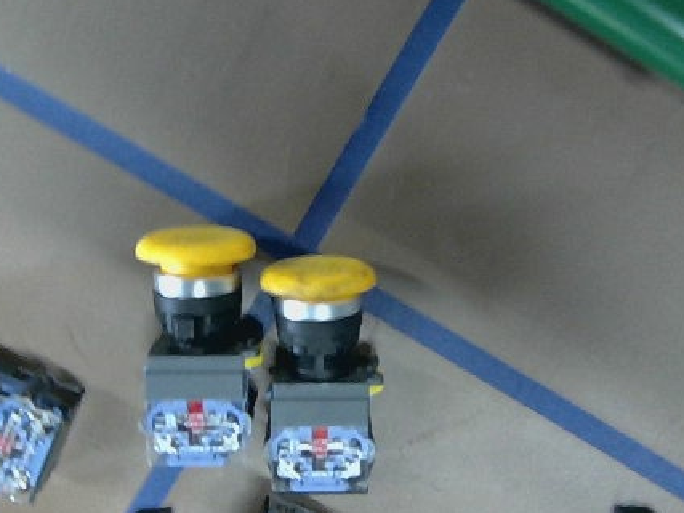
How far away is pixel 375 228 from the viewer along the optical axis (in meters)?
0.263

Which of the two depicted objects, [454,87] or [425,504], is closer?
[454,87]

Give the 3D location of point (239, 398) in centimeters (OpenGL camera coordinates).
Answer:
(-3.4, -4.6, -24.3)

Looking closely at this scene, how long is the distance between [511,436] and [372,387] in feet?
0.216

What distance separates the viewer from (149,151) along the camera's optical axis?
10.09 inches

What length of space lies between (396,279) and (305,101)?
0.232ft

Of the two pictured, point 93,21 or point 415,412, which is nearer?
point 93,21

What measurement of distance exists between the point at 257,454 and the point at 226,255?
0.284 feet

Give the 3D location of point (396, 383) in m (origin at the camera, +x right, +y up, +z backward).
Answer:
(0.020, -0.047, -0.274)

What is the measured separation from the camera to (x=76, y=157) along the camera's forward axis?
0.256 metres

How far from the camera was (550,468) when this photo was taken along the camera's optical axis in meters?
0.280

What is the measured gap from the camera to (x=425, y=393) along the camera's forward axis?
274mm

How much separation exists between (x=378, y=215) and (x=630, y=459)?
13.3 centimetres

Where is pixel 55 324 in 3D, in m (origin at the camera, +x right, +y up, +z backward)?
(-0.102, -0.024, -0.265)

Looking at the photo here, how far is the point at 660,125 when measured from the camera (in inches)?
10.22

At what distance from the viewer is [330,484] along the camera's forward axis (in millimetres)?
250

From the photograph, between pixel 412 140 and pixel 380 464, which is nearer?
pixel 412 140

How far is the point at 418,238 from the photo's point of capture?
0.264m

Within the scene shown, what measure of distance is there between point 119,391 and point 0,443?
0.043m

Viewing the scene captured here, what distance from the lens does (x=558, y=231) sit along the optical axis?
10.44 inches

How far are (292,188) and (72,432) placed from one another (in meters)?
0.120
